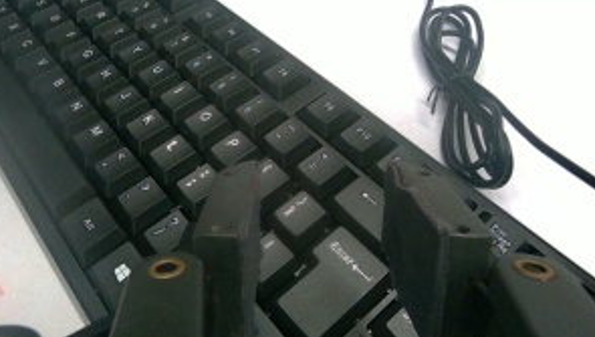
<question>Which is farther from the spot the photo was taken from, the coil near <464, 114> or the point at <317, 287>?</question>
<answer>coil near <464, 114></answer>
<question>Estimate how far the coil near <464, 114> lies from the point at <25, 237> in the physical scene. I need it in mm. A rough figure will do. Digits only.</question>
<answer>191</answer>
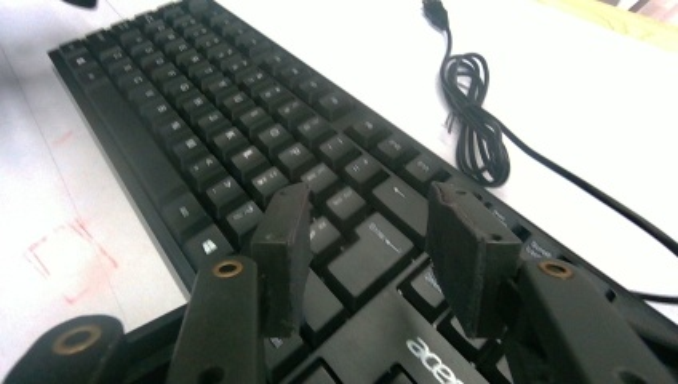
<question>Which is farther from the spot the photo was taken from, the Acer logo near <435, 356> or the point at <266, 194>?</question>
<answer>point at <266, 194></answer>
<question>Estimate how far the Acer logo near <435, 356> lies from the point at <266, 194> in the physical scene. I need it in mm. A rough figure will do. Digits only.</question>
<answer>95</answer>
